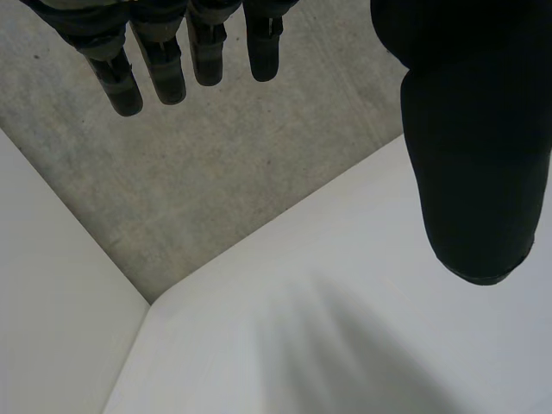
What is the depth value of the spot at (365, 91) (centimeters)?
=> Roughly 65.9cm from the viewpoint.
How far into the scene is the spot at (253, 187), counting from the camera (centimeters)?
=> Roughly 66.9cm from the viewpoint.
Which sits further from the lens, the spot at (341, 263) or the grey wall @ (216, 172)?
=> The grey wall @ (216, 172).
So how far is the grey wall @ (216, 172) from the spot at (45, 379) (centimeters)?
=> Around 40.8cm, point to point.
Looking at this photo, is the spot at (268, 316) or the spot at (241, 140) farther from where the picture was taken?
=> The spot at (241, 140).
